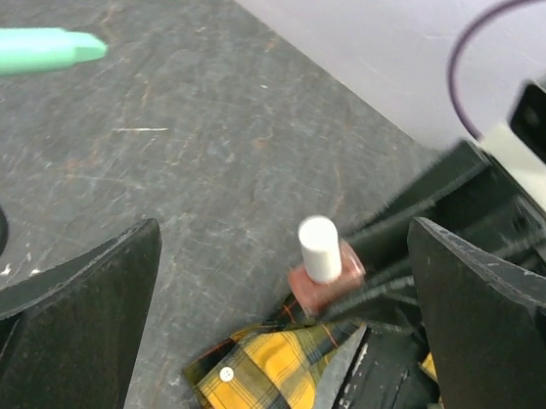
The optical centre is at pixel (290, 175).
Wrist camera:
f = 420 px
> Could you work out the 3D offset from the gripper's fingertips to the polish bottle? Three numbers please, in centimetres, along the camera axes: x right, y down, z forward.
[1.9, 2.7, 4.1]
